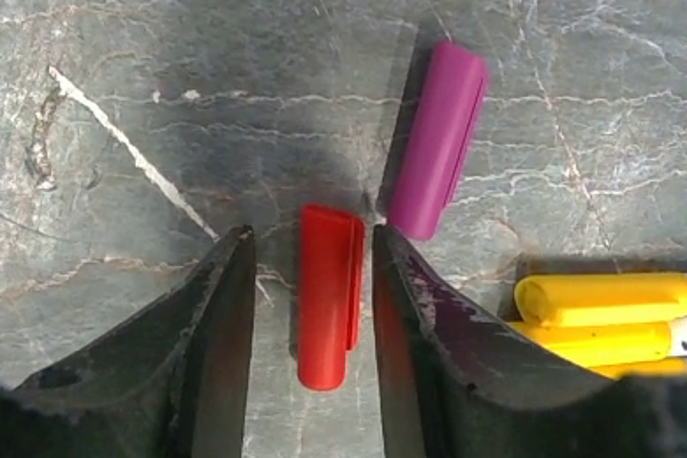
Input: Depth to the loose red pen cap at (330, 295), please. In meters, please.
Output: 0.15m
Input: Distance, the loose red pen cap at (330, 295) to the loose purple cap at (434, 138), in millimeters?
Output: 40mm
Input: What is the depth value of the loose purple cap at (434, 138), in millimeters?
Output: 144mm
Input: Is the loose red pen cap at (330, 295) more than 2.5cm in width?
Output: No
